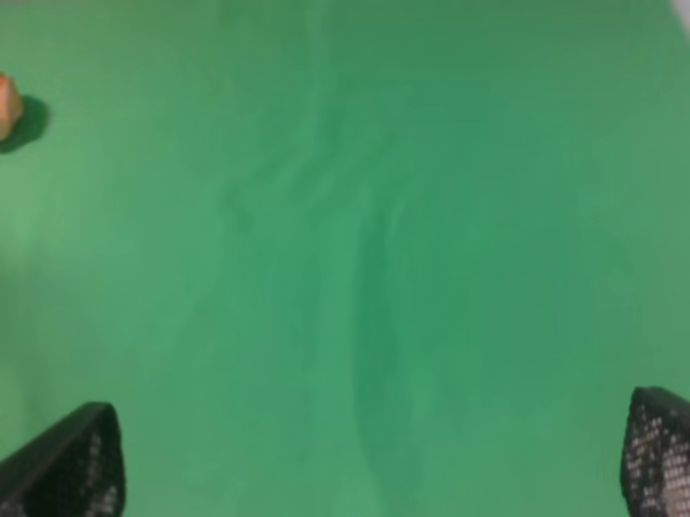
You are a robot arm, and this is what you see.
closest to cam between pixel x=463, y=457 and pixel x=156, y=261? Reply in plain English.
Looks like pixel x=463, y=457.

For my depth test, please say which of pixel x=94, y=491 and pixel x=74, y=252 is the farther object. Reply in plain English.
Pixel x=74, y=252, it's more distant.

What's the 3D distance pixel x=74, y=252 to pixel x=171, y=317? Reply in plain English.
About 8.7 centimeters apart.

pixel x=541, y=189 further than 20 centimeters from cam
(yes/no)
Yes

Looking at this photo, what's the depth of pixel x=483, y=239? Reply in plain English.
44.2 centimeters.

